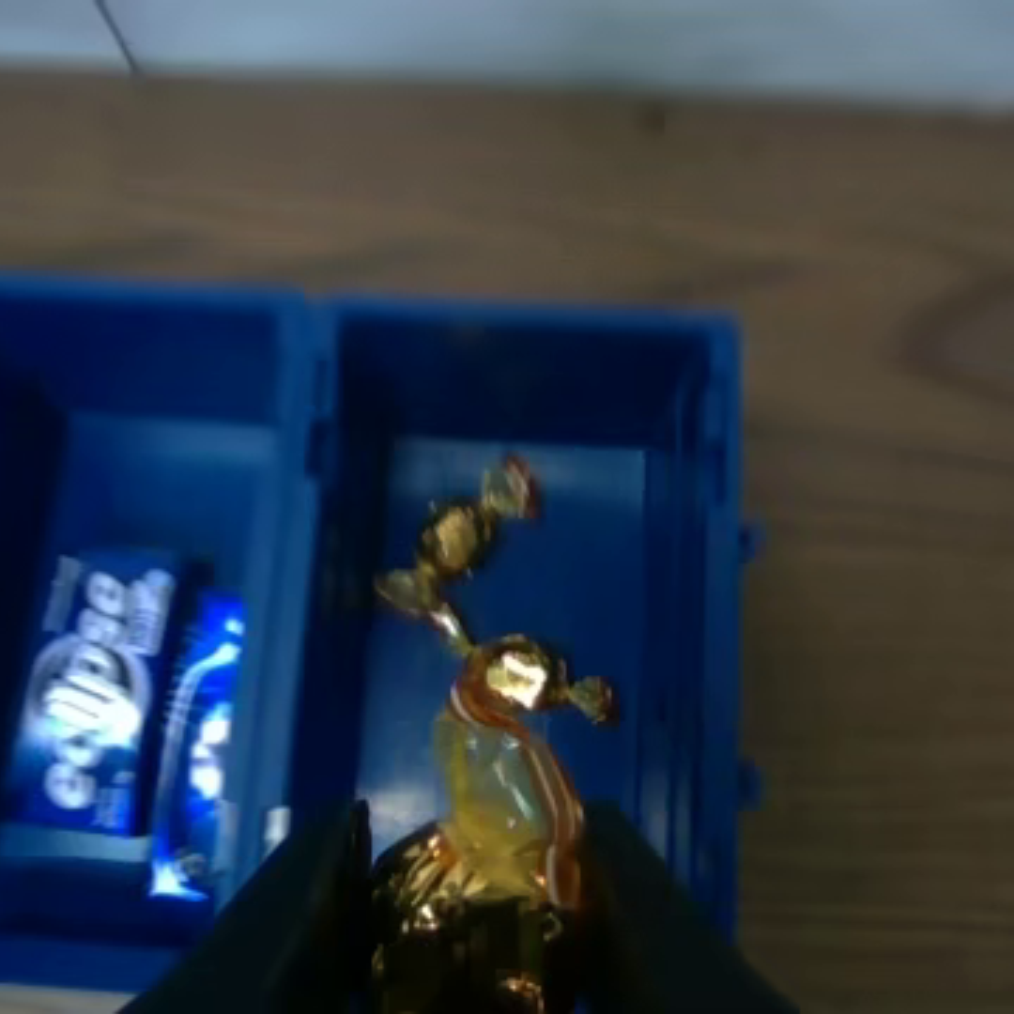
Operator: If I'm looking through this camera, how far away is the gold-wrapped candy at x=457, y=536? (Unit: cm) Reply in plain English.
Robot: From the viewpoint of this photo, the gold-wrapped candy at x=457, y=536 is 27.5 centimetres away.
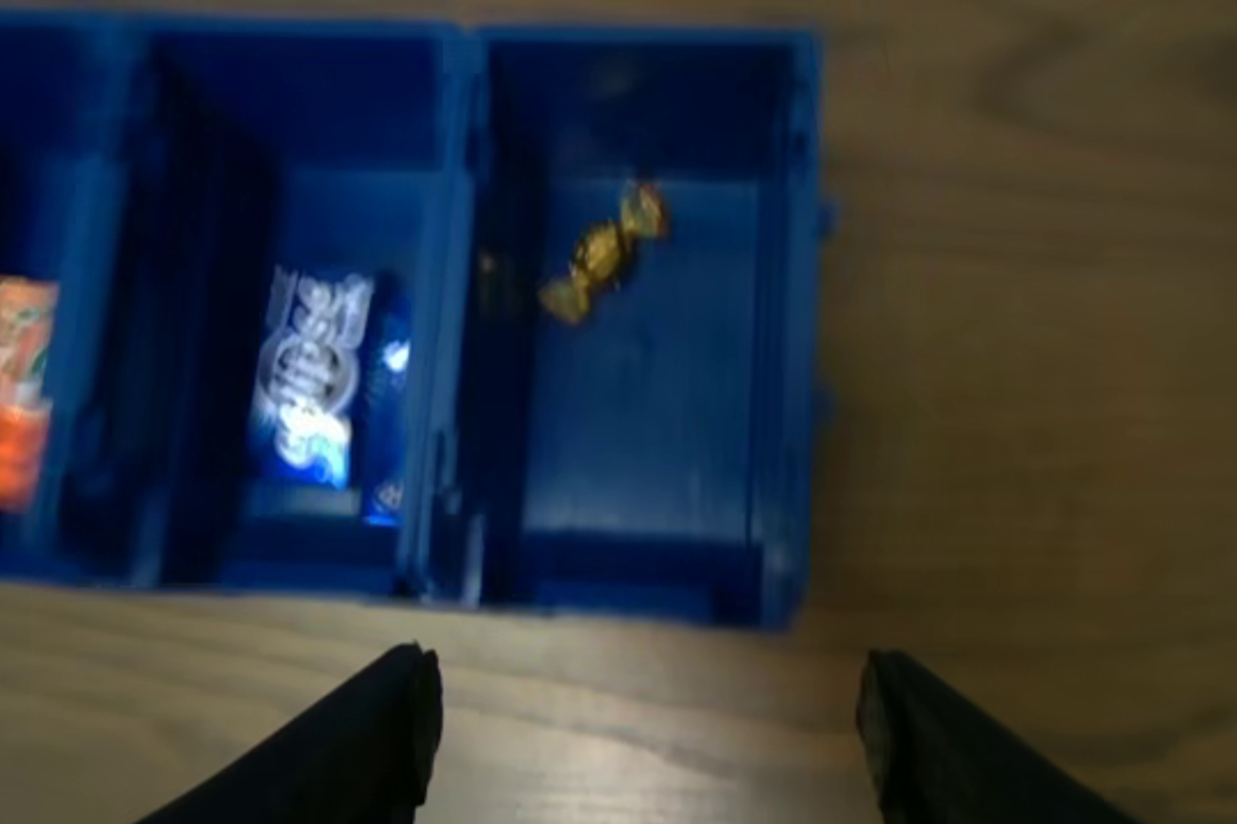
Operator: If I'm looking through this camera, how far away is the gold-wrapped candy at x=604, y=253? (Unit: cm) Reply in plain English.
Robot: From the viewpoint of this photo, the gold-wrapped candy at x=604, y=253 is 27.1 centimetres away.
